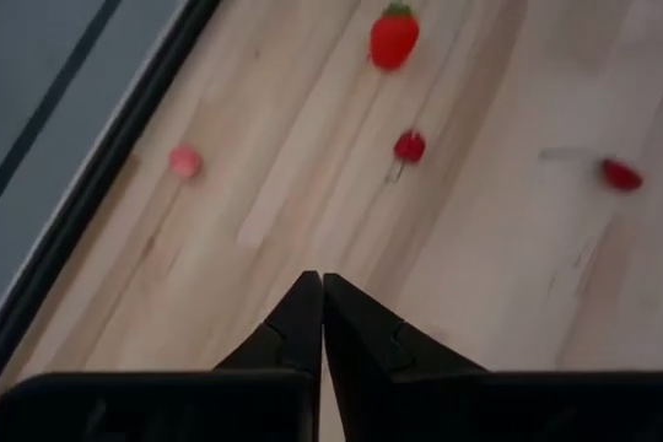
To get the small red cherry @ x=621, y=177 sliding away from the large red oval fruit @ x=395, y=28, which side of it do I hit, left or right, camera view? Left.
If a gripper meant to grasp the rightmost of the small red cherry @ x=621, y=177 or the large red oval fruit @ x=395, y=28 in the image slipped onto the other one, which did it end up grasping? The large red oval fruit.
